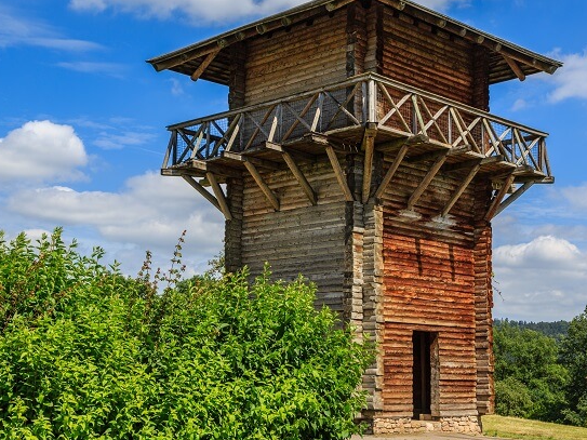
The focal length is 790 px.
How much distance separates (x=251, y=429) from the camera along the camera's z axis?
1003 centimetres

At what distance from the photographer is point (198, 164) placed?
2316 cm

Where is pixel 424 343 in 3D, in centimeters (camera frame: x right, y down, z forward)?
(428, 403, 2553)

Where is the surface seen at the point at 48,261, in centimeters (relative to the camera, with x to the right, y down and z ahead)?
(-331, 56, 1086)

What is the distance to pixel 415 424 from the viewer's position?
72.7 feet

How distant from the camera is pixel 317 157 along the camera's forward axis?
22.5m

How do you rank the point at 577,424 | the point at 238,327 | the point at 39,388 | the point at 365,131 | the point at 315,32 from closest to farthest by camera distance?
1. the point at 39,388
2. the point at 238,327
3. the point at 365,131
4. the point at 315,32
5. the point at 577,424

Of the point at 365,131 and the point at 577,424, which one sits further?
the point at 577,424

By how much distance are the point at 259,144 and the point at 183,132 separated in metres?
2.40

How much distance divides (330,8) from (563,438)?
1539 centimetres

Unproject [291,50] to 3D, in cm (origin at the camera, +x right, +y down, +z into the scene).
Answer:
(-6, -512, 2388)

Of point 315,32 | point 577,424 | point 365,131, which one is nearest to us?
point 365,131

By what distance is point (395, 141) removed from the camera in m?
20.7

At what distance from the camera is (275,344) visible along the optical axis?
1094cm

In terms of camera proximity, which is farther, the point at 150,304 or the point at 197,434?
the point at 150,304

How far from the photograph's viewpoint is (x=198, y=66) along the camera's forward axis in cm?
2586

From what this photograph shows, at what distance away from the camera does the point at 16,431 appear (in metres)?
8.54

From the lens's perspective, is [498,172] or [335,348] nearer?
[335,348]

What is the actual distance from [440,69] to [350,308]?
8140 millimetres

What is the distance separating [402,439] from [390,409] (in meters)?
1.32

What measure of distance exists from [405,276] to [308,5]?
7.96 meters

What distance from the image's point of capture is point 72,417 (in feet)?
28.6

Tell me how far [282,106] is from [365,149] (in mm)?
3336
